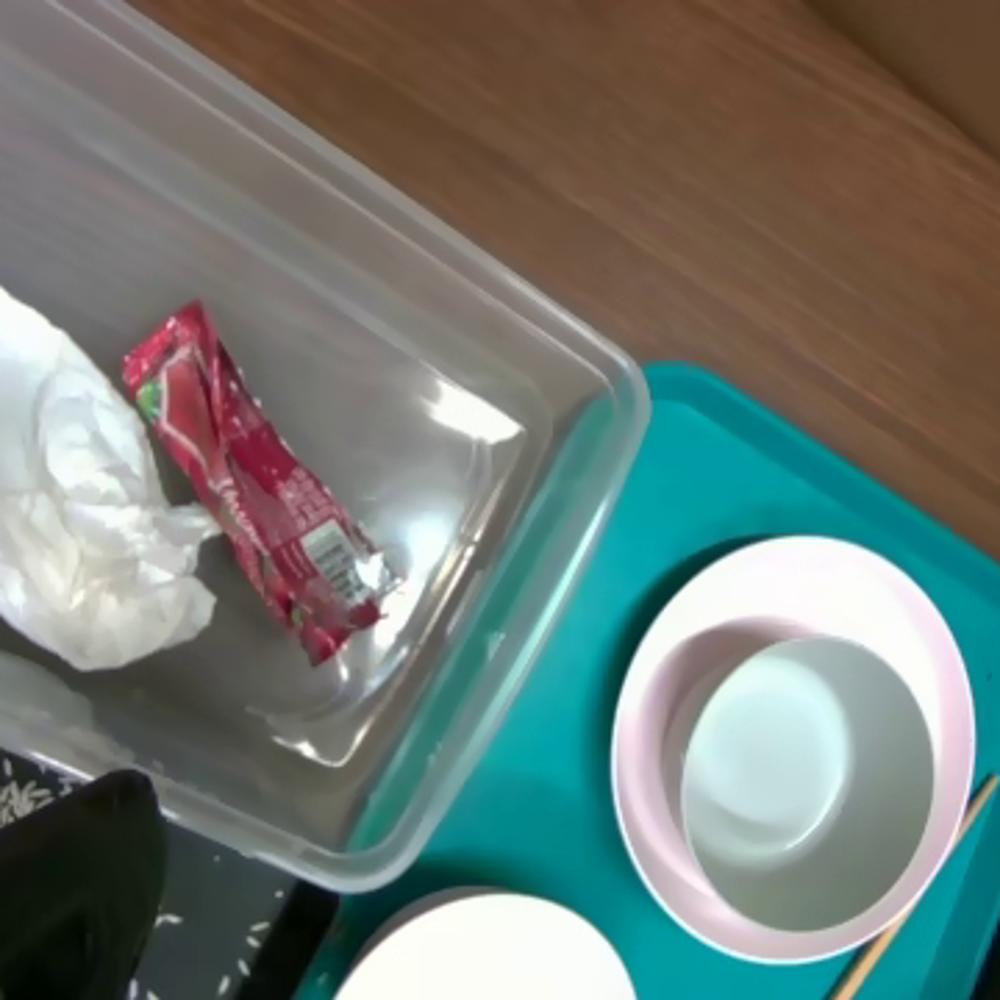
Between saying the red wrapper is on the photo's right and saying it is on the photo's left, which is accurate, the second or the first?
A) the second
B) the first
A
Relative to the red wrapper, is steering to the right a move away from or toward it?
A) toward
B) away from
B
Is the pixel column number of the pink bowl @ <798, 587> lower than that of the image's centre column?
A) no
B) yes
A
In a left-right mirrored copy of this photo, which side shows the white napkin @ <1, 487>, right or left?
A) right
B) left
A
